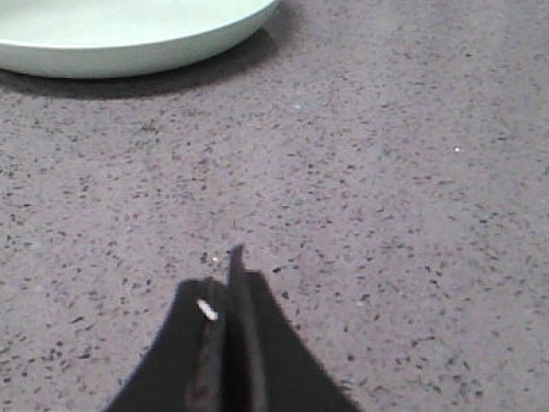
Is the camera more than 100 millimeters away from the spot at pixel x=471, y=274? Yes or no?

Yes.

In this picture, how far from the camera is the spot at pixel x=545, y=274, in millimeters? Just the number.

228

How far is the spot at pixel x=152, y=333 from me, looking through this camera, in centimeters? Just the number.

20.2

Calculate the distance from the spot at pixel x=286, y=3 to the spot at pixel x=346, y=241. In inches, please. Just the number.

8.9

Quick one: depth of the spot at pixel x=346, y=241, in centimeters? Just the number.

23.7

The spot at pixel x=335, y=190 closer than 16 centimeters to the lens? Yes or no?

No.

